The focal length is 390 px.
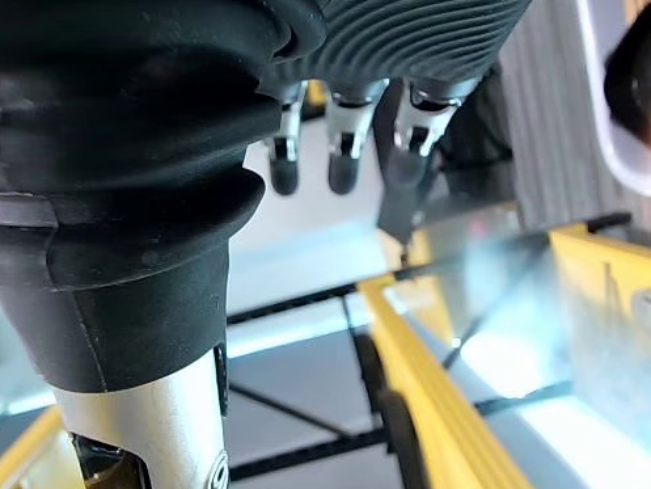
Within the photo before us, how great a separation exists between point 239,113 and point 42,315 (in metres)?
0.049

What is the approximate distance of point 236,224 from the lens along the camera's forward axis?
0.236ft

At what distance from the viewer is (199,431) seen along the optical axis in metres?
0.090

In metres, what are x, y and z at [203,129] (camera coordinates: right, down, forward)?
(-0.019, -0.018, 0.059)

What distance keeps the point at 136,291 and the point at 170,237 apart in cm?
1.4

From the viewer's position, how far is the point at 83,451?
79mm

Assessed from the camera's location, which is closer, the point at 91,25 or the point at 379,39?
the point at 91,25

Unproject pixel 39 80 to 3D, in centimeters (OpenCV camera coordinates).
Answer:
(-3.5, -2.0, 4.5)

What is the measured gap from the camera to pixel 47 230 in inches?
2.27

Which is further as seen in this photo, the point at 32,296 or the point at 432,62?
the point at 432,62

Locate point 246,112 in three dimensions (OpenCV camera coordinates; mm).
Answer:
(-14, -23, 67)

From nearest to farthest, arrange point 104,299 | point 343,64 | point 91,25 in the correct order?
1. point 91,25
2. point 104,299
3. point 343,64

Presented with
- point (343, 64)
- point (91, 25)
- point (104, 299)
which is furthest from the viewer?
point (343, 64)

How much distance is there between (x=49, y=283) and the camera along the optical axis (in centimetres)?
5.8

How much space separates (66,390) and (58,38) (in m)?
0.064

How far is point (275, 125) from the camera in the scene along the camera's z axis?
3.05 inches

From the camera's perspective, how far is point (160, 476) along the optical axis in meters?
0.085

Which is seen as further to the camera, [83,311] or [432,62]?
[432,62]

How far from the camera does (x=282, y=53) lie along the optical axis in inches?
3.08

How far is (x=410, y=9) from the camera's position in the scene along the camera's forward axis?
0.268 ft

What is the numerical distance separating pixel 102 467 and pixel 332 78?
0.350 ft

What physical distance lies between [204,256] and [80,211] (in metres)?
0.024
